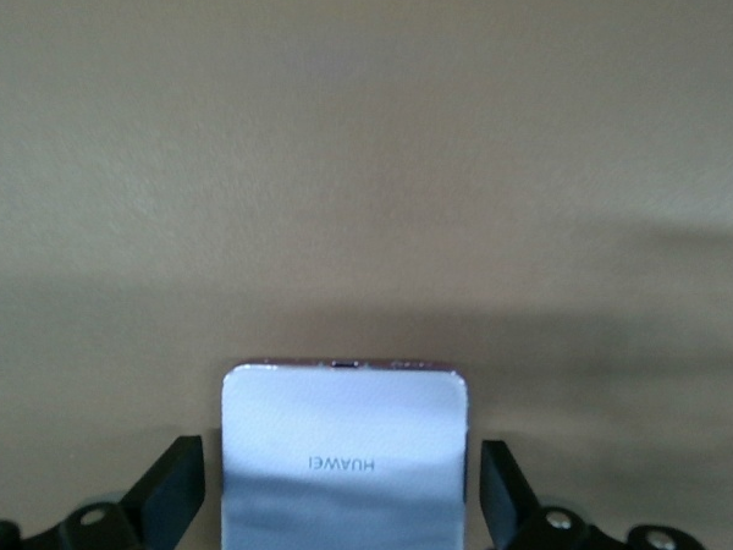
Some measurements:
depth of the phone at pixel (341, 406)
Reply in plain English.
=> In this image, the depth of the phone at pixel (341, 406) is roughly 139 millimeters.
what is distance of pixel (556, 142) to the camera
Reply in plain English.
=> The distance between the lens and pixel (556, 142) is 155 millimeters.
At what distance from the camera does pixel (434, 192) appear? Reply in plain English.
=> The z-distance from the camera to pixel (434, 192) is 155 millimeters.
Can you tell how far pixel (153, 103) is from the camera? Reply in plain English.
=> The distance between the camera and pixel (153, 103) comes out to 155 millimeters.
What's the distance to pixel (130, 16) from the camera position? Reply in plain English.
=> Pixel (130, 16) sits 154 millimeters from the camera.
Give me the range from the camera to pixel (170, 201). Reply in plain English.
=> The distance from the camera to pixel (170, 201) is 155 millimeters.
Range to pixel (317, 527)? Reply in plain English.
=> The camera is separated from pixel (317, 527) by 140 millimeters.
How far is pixel (189, 209) from me, looking through this camera? Reply in plain English.
=> Looking through the camera, pixel (189, 209) is about 155 millimeters away.
